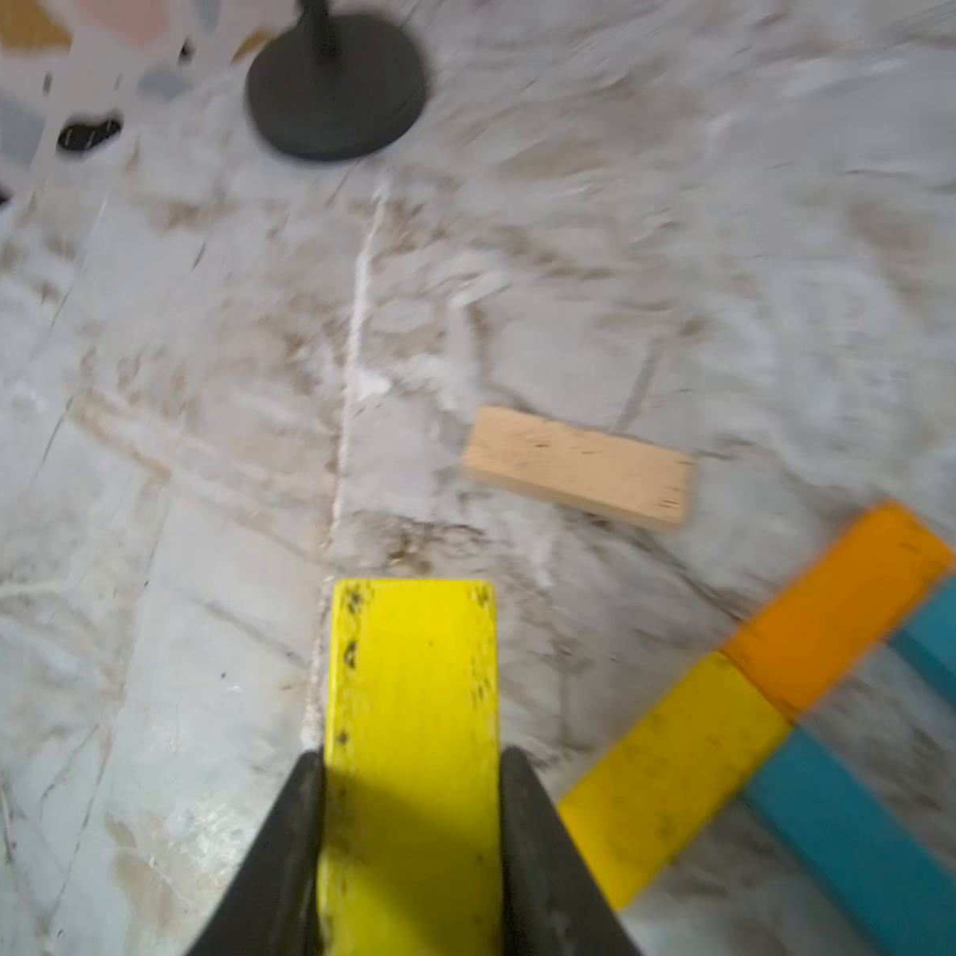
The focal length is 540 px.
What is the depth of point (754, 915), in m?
0.172
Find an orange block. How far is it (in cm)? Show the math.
Pixel: (883, 566)
Edge pixels: (756, 686), (926, 528)
Apparent size = √((926 − 756)² + (686 − 528)²) = 232 px
Physical size ≈ 8.6 cm
Depth = focal length × physical size ÷ apparent size = 540 × 8.6 ÷ 232 = 20.0 cm
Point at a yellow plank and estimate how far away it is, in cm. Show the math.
Pixel: (411, 891)
Edge pixels: (326, 767), (497, 767)
Apparent size = 497 − 326 = 171 px
Physical size ≈ 2.7 cm
Depth = focal length × physical size ÷ apparent size = 540 × 2.7 ÷ 171 = 8.5 cm
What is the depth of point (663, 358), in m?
0.248
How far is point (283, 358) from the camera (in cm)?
27.2
